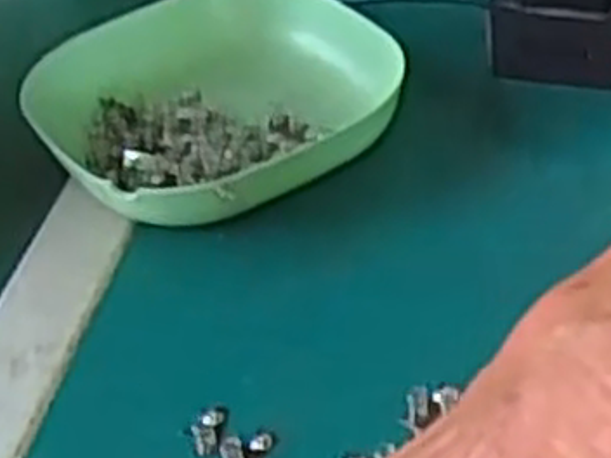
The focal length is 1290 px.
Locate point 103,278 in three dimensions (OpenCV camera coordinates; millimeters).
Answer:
(-74, 18, 476)

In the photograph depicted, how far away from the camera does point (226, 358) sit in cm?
43.3

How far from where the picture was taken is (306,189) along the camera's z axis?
491mm

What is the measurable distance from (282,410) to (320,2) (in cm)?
21.7

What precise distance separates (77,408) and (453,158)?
0.180 m

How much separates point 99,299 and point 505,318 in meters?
0.146

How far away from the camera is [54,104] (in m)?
0.546

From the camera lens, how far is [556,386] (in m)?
0.221

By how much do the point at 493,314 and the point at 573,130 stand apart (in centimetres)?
11.6

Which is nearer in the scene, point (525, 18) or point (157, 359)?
point (157, 359)

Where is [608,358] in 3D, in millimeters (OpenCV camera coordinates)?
(51, 22, 218)

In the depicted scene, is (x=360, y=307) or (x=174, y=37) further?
(x=174, y=37)

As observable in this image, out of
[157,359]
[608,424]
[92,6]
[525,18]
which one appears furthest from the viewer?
[92,6]

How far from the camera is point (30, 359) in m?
0.447

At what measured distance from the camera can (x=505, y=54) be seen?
54.3 centimetres

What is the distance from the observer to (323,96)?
54.8 centimetres

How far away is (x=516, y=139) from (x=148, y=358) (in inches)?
7.03

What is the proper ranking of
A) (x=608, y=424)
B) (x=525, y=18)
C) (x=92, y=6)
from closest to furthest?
(x=608, y=424), (x=525, y=18), (x=92, y=6)

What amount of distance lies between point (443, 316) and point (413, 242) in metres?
0.041

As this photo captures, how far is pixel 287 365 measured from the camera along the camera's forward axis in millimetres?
428

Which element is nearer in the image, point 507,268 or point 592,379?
point 592,379

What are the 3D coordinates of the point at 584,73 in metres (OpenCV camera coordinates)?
(0.115, -0.064, 0.532)

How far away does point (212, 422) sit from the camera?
0.410 meters
